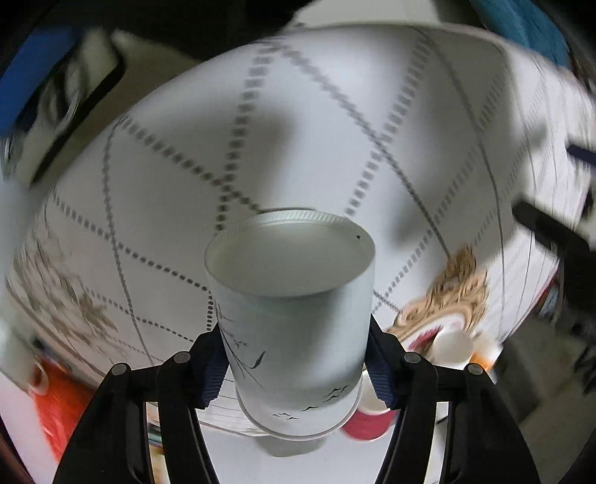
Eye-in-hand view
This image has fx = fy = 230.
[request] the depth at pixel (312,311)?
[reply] 6.3 cm.
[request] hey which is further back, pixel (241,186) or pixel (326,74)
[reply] Pixel (241,186).
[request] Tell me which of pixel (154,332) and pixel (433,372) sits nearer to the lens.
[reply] Pixel (433,372).
